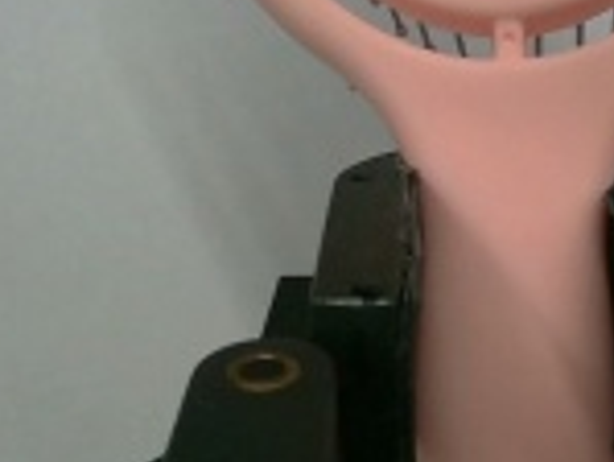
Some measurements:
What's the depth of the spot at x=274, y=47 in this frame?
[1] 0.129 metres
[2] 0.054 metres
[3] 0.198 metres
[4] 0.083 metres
3
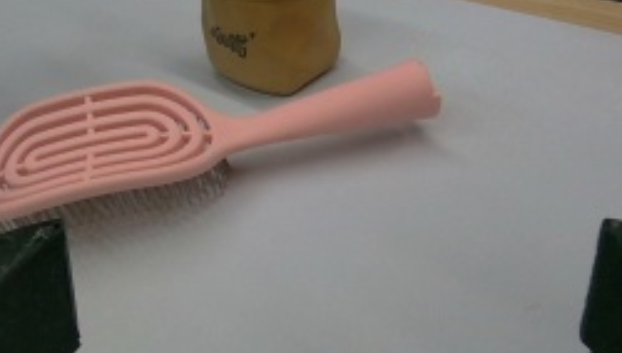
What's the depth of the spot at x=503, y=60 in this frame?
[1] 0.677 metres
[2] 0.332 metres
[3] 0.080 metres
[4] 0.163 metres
2
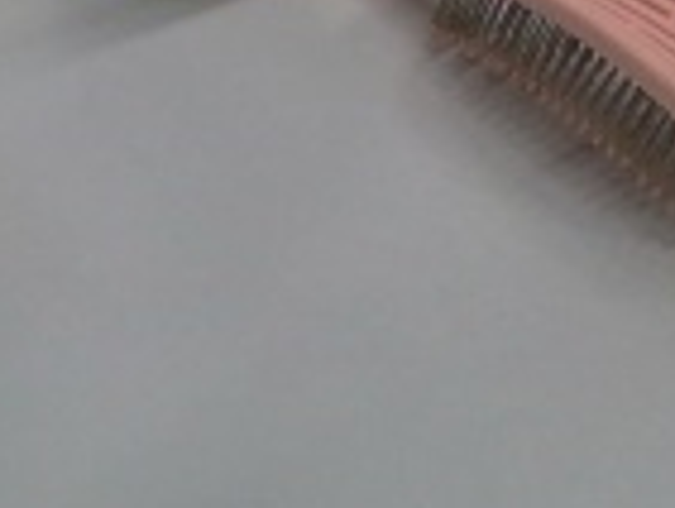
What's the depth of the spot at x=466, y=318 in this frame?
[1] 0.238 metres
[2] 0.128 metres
1
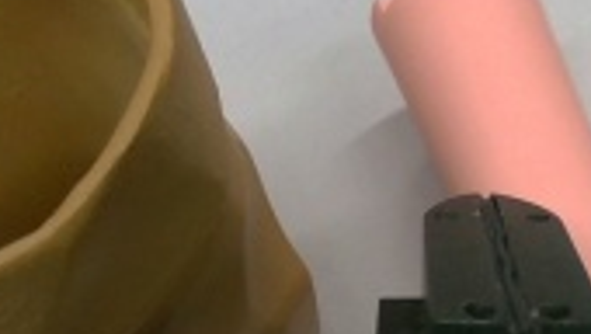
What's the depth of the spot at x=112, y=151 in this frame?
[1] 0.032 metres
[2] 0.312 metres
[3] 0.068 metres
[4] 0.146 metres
3
